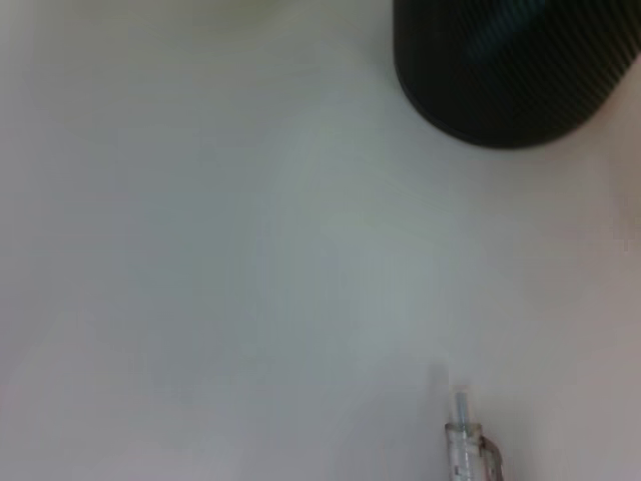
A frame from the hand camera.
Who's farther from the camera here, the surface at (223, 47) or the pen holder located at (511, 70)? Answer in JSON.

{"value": "surface at (223, 47)"}

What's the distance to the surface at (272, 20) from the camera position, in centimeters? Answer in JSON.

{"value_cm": 22.9}

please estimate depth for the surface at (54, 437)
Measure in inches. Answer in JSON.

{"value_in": 8.1}

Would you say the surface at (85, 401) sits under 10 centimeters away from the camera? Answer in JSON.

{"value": false}

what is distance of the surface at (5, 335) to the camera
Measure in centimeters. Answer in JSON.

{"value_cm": 21.6}

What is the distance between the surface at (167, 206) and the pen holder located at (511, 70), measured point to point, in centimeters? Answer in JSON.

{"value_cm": 12.4}

